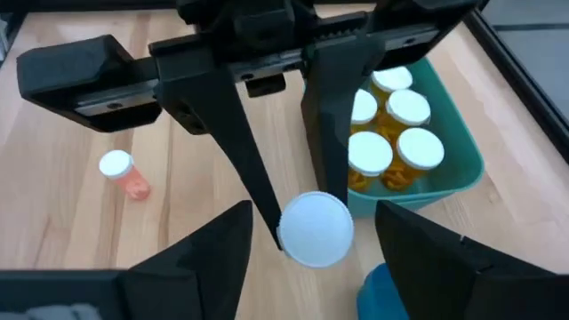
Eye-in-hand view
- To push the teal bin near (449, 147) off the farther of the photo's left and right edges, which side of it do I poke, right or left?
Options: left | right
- right
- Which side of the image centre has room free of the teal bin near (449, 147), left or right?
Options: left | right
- left
